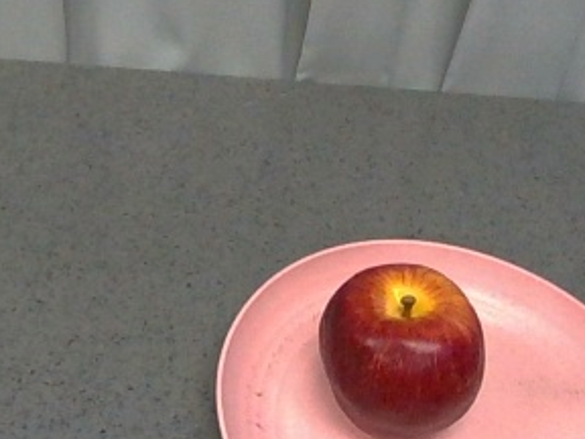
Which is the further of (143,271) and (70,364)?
(143,271)

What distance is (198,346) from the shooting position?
18.34 inches

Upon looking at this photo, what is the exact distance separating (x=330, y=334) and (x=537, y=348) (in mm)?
145

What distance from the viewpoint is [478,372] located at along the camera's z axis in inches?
15.48

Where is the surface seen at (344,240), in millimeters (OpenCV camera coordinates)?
(33, 13, 550)

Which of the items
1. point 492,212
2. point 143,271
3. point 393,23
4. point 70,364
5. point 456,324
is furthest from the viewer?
point 393,23

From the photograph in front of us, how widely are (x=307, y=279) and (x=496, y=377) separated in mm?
115

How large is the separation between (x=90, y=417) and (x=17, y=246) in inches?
5.72

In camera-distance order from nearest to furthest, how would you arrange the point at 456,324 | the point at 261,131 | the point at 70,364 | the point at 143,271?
the point at 456,324 → the point at 70,364 → the point at 143,271 → the point at 261,131

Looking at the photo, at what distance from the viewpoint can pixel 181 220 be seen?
55.1cm

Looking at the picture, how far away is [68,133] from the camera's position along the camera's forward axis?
2.026ft

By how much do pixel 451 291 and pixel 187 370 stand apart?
150 millimetres

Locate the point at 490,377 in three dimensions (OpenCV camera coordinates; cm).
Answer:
(10.6, 8.4, 46.6)

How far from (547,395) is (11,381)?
11.30 inches

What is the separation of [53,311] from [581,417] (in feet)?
0.965

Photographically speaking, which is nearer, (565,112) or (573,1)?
(573,1)

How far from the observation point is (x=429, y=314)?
15.47 inches

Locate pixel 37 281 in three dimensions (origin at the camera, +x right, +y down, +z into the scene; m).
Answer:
(-0.157, 0.038, 0.492)

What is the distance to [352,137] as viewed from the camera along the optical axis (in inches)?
25.63

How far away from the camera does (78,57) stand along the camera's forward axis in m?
0.717

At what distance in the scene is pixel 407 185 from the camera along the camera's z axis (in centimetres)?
60.9

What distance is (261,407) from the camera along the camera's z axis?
424 millimetres

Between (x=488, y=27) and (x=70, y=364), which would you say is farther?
(x=488, y=27)
